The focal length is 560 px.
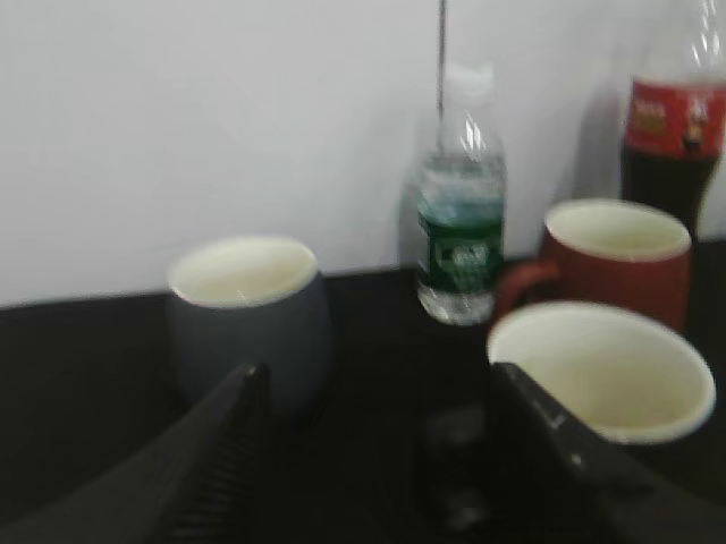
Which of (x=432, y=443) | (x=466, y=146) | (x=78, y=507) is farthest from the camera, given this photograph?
(x=466, y=146)

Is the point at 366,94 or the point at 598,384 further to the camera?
the point at 366,94

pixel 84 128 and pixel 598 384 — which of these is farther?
pixel 84 128

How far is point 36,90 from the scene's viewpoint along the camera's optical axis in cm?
38.8

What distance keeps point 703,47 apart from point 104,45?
15.96 inches

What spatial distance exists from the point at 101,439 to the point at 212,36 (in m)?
0.265

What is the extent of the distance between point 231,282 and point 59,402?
0.394 ft

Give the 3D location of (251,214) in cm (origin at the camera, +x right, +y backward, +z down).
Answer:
(-8.9, -44.3, -3.1)

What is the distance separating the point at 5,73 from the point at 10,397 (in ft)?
0.707

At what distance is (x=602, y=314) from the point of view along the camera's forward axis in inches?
9.63

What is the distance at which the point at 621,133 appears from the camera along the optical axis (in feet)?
1.483

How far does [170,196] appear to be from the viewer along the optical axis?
42.9 centimetres

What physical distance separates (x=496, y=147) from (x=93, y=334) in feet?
0.985

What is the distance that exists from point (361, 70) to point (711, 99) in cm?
22.8

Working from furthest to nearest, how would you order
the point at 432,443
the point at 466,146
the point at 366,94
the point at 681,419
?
the point at 366,94 > the point at 466,146 > the point at 432,443 > the point at 681,419

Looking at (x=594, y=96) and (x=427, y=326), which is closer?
(x=427, y=326)

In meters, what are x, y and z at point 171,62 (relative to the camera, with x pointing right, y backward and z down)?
(-0.133, -0.390, -0.132)

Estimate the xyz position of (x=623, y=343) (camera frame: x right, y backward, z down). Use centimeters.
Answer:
(10.9, -23.5, 3.8)

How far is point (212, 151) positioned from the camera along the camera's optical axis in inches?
16.49

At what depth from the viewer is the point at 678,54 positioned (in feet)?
1.256

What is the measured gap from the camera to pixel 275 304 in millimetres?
269

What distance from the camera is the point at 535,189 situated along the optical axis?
465 mm

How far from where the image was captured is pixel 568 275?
0.318 meters
